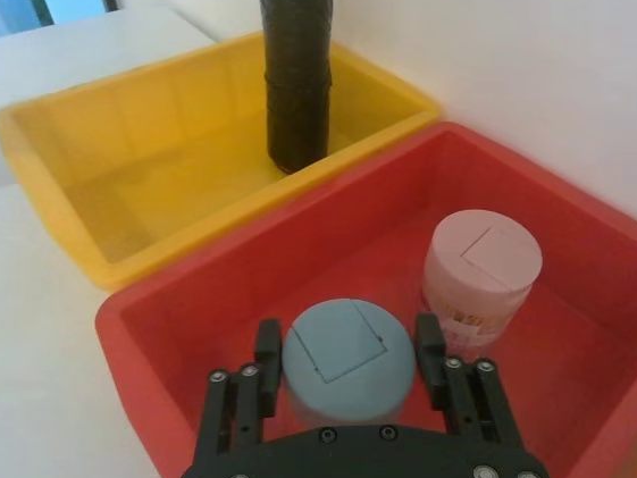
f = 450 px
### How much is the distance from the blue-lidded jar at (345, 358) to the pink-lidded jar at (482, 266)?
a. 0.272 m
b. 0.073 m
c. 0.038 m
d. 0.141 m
b

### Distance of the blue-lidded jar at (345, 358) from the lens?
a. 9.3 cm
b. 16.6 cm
b

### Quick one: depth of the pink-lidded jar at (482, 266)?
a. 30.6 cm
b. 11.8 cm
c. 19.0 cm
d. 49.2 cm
c

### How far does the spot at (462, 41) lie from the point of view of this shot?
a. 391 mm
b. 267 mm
b

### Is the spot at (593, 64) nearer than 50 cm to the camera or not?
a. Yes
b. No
a

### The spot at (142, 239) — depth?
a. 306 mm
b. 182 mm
a

